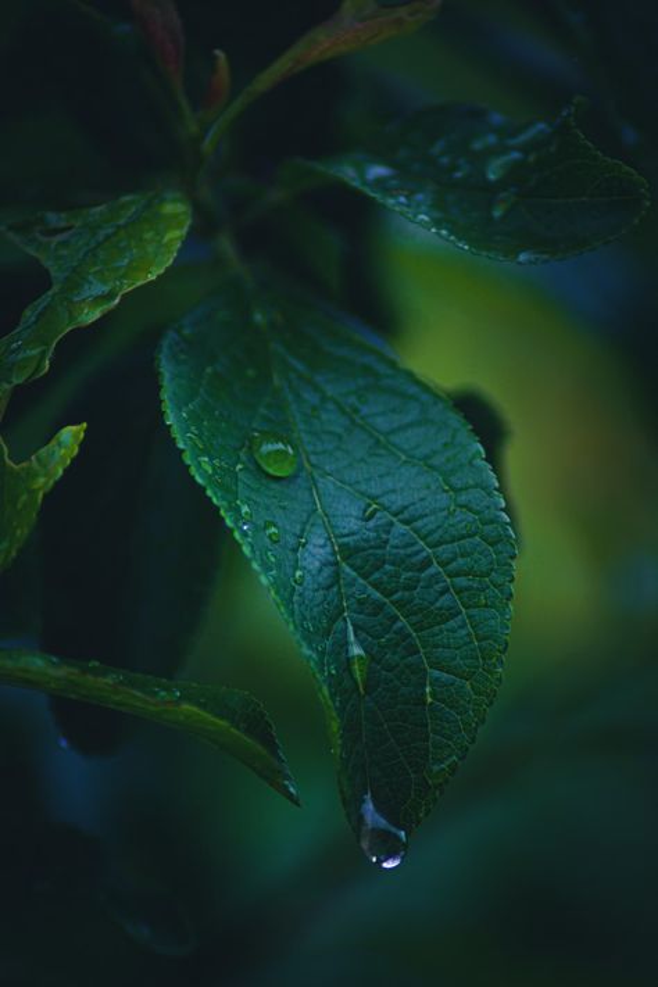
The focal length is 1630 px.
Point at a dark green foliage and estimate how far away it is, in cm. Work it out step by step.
Position in the image: (500, 183)
Opposite edges: (319, 164), (644, 206)
Span in the image = √((644 - 319)² + (206 - 164)²) = 328 px
True span ≈ 3.9 cm
Depth = focal length · true span / span in the image = 1630 · 3.9 / 328 = 19.4 cm
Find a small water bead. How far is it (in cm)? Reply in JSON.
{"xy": [381, 837], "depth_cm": 17.3}
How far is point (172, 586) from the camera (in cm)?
22.2
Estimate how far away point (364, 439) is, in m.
0.193
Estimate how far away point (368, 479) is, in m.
0.188
